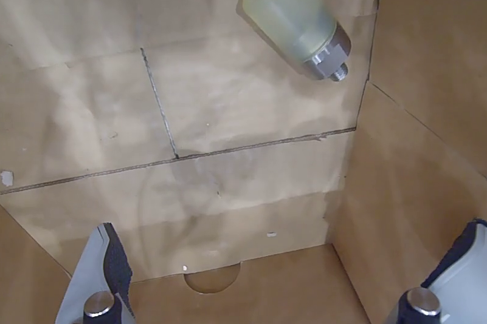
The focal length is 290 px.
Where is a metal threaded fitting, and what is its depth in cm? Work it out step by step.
Pixel: (289, 25)
Edge pixels: (274, 47), (323, 3)
Apparent span = sqrt((323 - 274)**2 + (47 - 3)**2) = 66 px
True span ~ 2.9 cm
Depth = focal length * true span / apparent span = 290 * 2.9 / 66 = 12.7 cm
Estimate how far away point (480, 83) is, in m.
0.095
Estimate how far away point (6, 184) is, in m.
0.167
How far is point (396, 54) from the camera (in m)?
0.134
